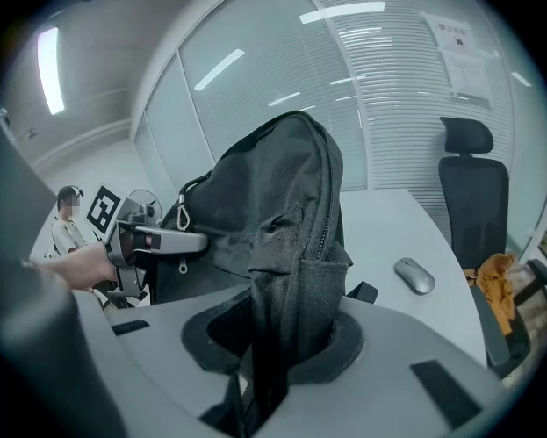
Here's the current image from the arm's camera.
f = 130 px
### closer one? point (232,115) / point (164,156)
Return JSON.
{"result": "point (232,115)"}

### What is the distance between point (179,180) and point (164,156), measured point to point (m)? Return JSON.
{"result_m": 0.408}

### Would you say point (179,180) or point (385,222) is farther from the camera? Return JSON.
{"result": "point (179,180)"}

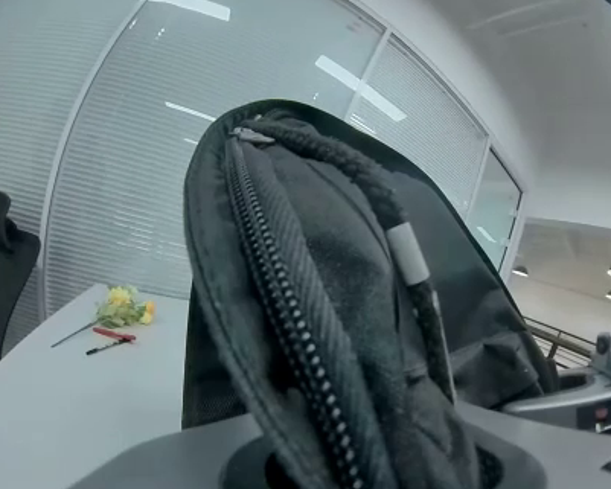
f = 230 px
### closer one? point (419,133) / point (249,285)
Return JSON.
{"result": "point (249,285)"}

### What is the distance between point (419,133) and point (451,102), measured point to point (m)? Return JSON.
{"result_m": 0.442}

### Would you say point (465,113) or point (343,86) is farther from the camera? Return JSON.
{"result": "point (465,113)"}

